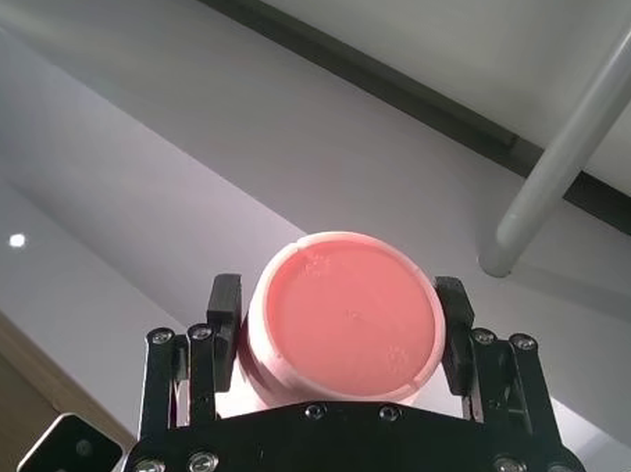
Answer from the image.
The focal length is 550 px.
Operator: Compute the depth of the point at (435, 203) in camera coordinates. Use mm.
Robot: 864 mm
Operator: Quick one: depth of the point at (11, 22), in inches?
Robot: 40.0 in
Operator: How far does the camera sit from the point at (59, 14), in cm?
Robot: 105.6 cm
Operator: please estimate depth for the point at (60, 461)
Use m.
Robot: 0.289 m
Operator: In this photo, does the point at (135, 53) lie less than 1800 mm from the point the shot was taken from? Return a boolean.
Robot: true
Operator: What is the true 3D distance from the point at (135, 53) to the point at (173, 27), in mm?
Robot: 119 mm
